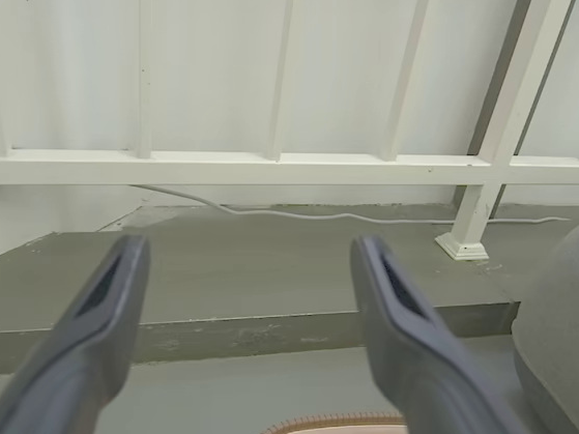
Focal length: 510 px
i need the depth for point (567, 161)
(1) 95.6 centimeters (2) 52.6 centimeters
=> (1) 95.6 centimeters
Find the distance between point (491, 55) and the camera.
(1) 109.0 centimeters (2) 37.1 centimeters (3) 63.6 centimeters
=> (1) 109.0 centimeters
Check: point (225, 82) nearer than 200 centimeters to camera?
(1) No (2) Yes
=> (2) Yes
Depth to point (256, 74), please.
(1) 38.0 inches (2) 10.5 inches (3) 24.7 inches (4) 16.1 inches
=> (1) 38.0 inches
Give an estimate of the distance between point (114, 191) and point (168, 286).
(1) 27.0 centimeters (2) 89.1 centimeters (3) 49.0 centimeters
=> (1) 27.0 centimeters
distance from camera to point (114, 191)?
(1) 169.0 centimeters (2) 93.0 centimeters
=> (2) 93.0 centimeters
